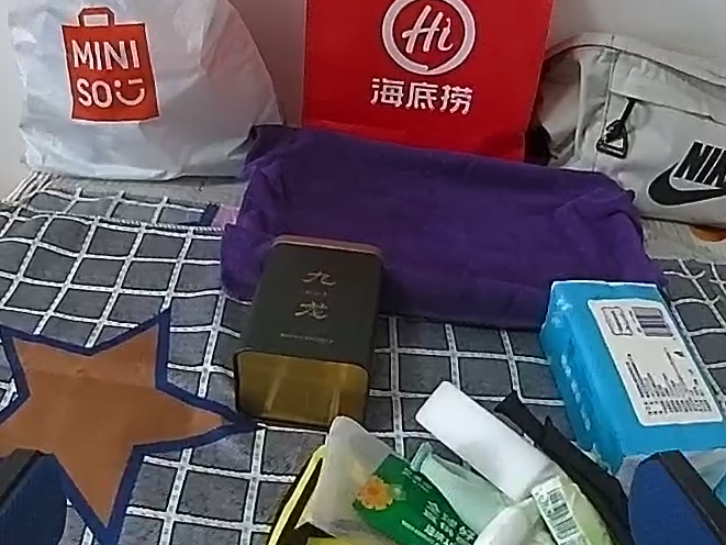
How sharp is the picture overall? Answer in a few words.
Slightly soft and grainy
What gripper opening do I need for the dark tin at pixel x=312, y=325? [inches] Leave out the unit.
3.1
Tell me the actual length of the dark tin at pixel x=312, y=325. [inches] Leave out the unit.
5.0
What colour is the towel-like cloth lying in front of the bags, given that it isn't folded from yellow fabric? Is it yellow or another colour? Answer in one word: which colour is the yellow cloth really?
Purple
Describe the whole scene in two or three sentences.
Various items sit on a dark grey cloth with a white grid pattern and a large brown star edged in blue. A purple cloth, a dark tin with gold Chinese characters, a blue package and a pile of small items lie in front of three bags. Blue and black gripper parts show at the bottom corners.
